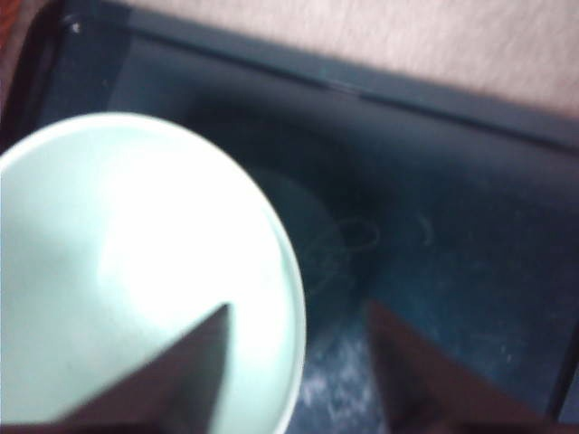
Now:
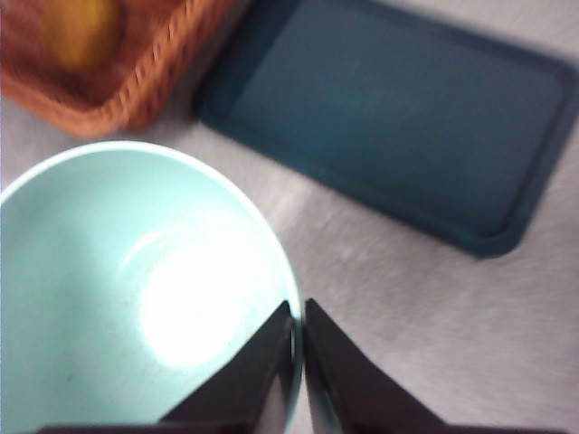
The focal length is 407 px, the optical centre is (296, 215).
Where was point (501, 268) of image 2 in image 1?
out of view
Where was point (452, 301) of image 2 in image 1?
out of view
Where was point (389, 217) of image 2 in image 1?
out of view
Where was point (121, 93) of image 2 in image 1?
out of view
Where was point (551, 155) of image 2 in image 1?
out of view
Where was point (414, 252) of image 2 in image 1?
out of view
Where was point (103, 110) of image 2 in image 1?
out of view
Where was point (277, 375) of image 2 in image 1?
on the gripper
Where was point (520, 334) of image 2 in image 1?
out of view
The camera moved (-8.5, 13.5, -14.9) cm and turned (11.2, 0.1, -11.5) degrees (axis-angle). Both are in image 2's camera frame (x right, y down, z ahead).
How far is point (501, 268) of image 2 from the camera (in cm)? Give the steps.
Same point in image 1: out of view, so can't triangulate
Depth ≈ 26.8 cm
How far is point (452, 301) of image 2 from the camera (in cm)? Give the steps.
Same point in image 1: out of view, so can't triangulate
Depth ≈ 26.7 cm
